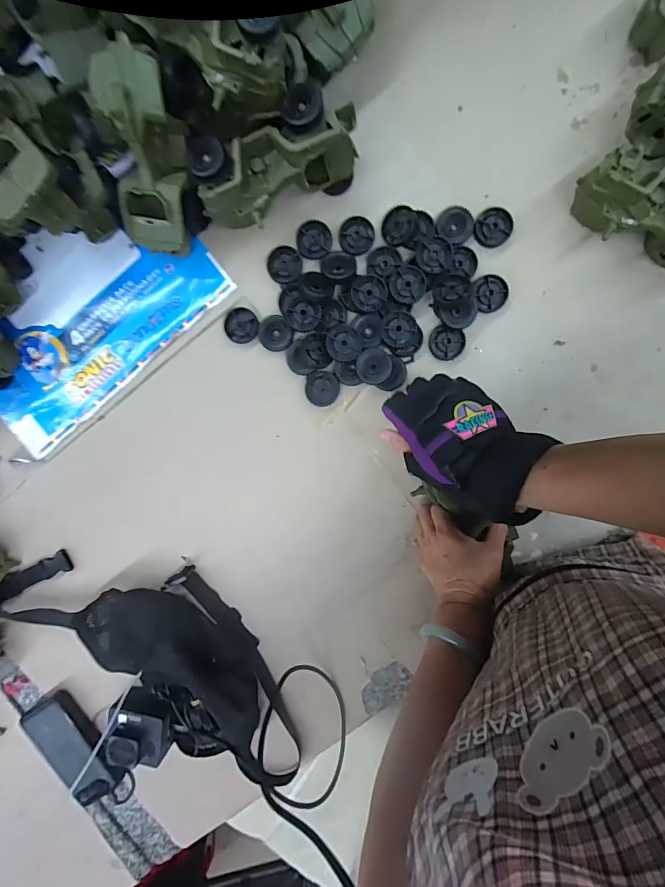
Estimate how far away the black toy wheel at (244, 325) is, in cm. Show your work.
Endpoints: (241, 306), (241, 344)
Physical size ≈ 4.8 cm
Size in pixels = 344 − 306 = 38 px
Focal length ≈ 410 px
Distance = focal length × physical size ÷ size in pixels = 410 × 4.8 ÷ 38 = 51.8 cm
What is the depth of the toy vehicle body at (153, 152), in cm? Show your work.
Endpoints: (120, 33), (179, 255)
Physical size ≈ 24.1 cm
Size in pixels = √((179 − 120)² + (255 − 33)²) = 230 px
Distance = focal length × physical size ÷ size in pixels = 410 × 24.1 ÷ 230 = 43.0 cm
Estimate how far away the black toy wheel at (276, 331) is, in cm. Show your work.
Endpoints: (276, 314), (276, 352)
Physical size ≈ 4.7 cm
Size in pixels = 352 − 314 = 38 px
Distance = focal length × physical size ÷ size in pixels = 410 × 4.7 ÷ 38 = 50.7 cm
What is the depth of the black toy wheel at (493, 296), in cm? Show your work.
Endpoints: (491, 274), (491, 313)
Physical size ≈ 4.7 cm
Size in pixels = 313 − 274 = 39 px
Distance = focal length × physical size ÷ size in pixels = 410 × 4.7 ÷ 39 = 49.4 cm
